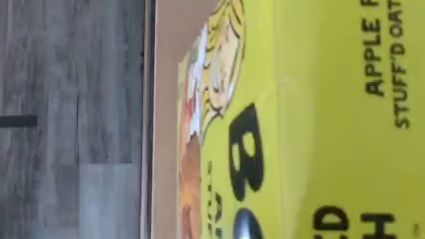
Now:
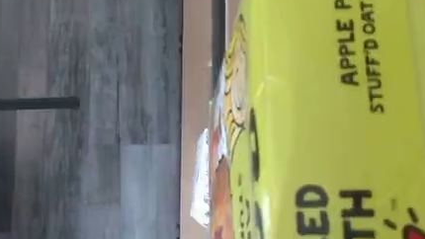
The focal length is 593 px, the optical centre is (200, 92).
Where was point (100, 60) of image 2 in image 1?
[59, 77]
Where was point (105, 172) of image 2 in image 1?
[63, 193]
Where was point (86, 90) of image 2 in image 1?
[44, 108]
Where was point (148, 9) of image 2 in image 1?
[110, 25]
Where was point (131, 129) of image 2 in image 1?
[91, 148]
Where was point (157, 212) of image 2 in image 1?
[117, 235]
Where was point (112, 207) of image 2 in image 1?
[70, 230]
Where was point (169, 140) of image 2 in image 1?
[130, 160]
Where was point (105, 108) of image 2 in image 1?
[64, 126]
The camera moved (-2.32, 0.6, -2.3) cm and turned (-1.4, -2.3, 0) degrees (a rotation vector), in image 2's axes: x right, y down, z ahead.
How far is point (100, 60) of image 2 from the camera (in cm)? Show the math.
Match in image 1: (59, 77)
Lens distortion: small
With the camera's turn undone = (59, 77) rotated by (1.4, 2.3, 0) degrees = (84, 63)
Parallax in x = 84 - 100 = -16 px
Pixels from centre = 84 - 200 = -116 px
Depth = (focal length × move right - pixels from centre × move ahead) / parallax = (593 × (-2.32) - (-116) × (-2.3)) / (-16) = (-1375.76 - 266.8) / (-16) = -1642.56 / (-16) = 102.7 cm
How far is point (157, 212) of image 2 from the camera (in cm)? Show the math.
Match in image 1: (117, 235)
Lens distortion: small
With the camera's turn undone = (117, 235) rotated by (1.4, 2.3, 0) degrees = (142, 219)
Parallax in x = 142 - 157 = -15 px
Pixels from centre = 142 - 200 = -58 px
Depth = (focal length × move right - pixels from centre × move ahead) / parallax = (593 × (-2.32) - (-58) × (-2.3)) / (-15) = (-1375.76 - 133.4) / (-15) = -1509.16 / (-15) = 100.6 cm
